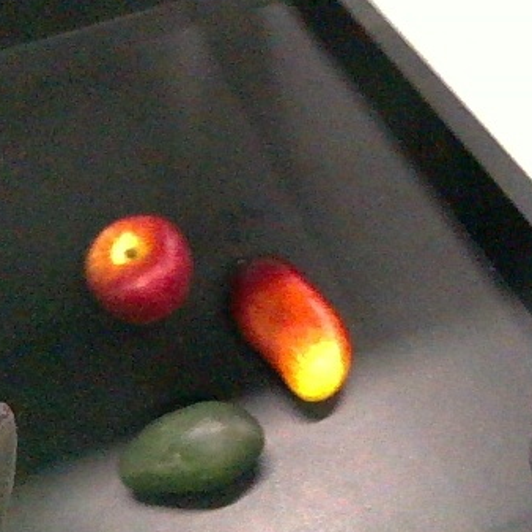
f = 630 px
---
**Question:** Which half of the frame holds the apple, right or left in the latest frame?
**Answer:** Left

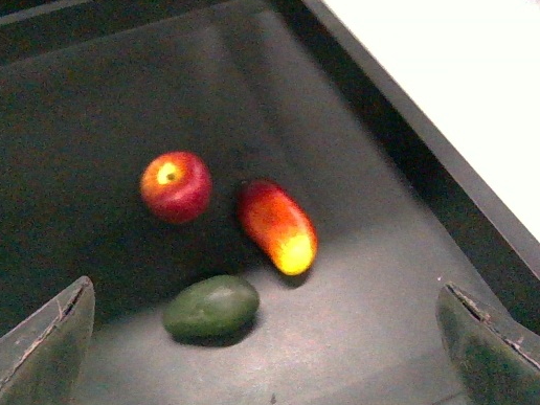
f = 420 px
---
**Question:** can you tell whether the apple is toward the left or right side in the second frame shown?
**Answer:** Left

